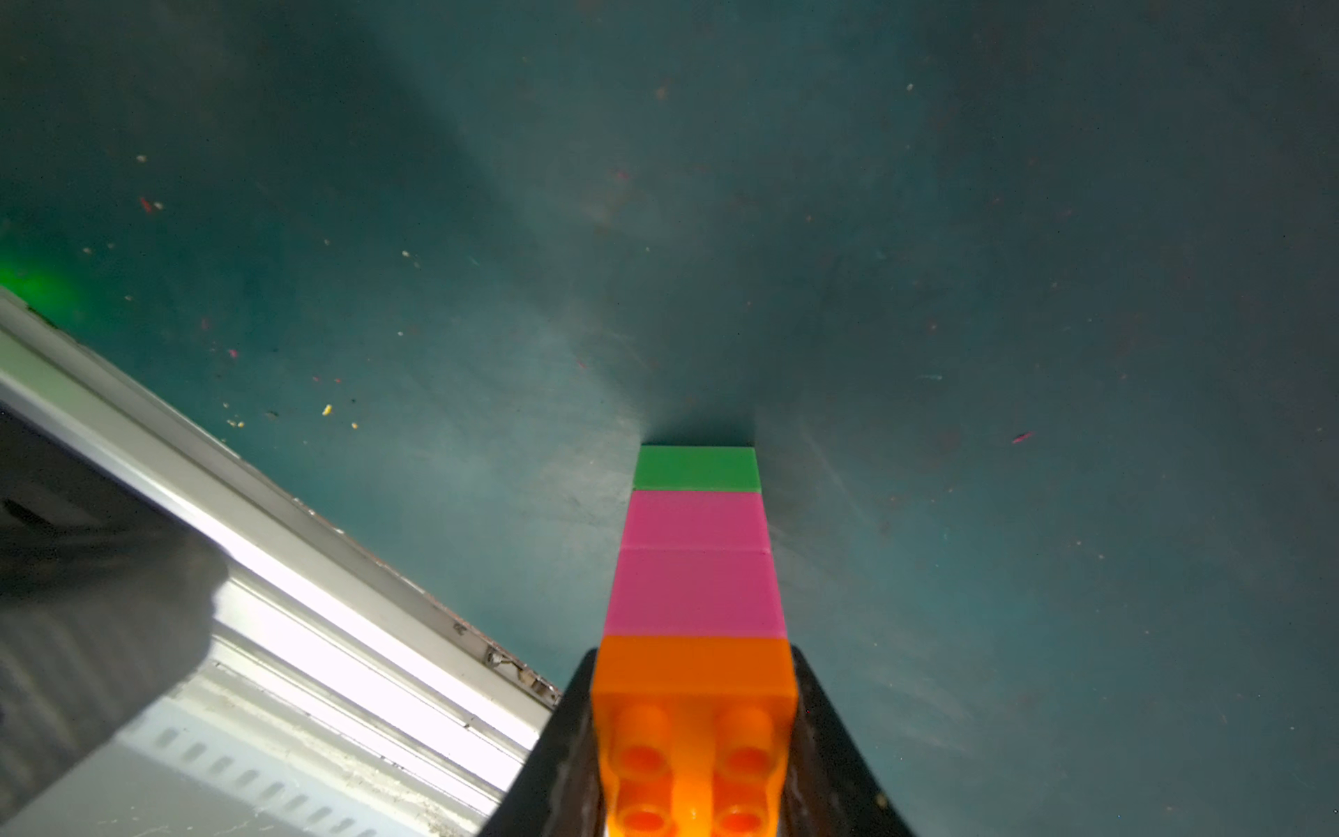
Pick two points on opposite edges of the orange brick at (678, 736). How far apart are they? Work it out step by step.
True size ~ 2.8 cm
Edges: (597, 736), (789, 736)
Size in the image = 789 - 597 = 192 px
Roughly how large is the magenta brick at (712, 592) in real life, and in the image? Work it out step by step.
True size ~ 2.9 cm
Edges: (612, 591), (778, 594)
Size in the image = sqrt((778 - 612)**2 + (594 - 591)**2) = 166 px
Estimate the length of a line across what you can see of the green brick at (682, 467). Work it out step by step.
True size ~ 3.0 cm
Edges: (636, 467), (757, 469)
Size in the image = sqrt((757 - 636)**2 + (469 - 467)**2) = 121 px
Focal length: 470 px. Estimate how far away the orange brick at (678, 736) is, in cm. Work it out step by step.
Depth = focal length * true size / size in the image = 470 * 2.8 / 192 = 6.9 cm
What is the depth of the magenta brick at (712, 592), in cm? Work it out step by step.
Depth = focal length * true size / size in the image = 470 * 2.9 / 166 = 8.2 cm
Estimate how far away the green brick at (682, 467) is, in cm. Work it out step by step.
Depth = focal length * true size / size in the image = 470 * 3.0 / 121 = 11.7 cm
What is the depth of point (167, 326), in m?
0.119
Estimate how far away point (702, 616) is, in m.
0.079
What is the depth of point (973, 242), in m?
0.108
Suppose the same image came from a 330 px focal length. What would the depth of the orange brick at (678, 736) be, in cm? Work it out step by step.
Depth = focal length * true size / size in the image = 330 * 2.8 / 192 = 4.8 cm
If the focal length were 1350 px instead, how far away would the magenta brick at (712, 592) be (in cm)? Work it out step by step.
Depth = focal length * true size / size in the image = 1350 * 2.9 / 166 = 23.6 cm
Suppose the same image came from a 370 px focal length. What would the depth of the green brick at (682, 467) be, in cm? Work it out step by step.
Depth = focal length * true size / size in the image = 370 * 3.0 / 121 = 9.2 cm
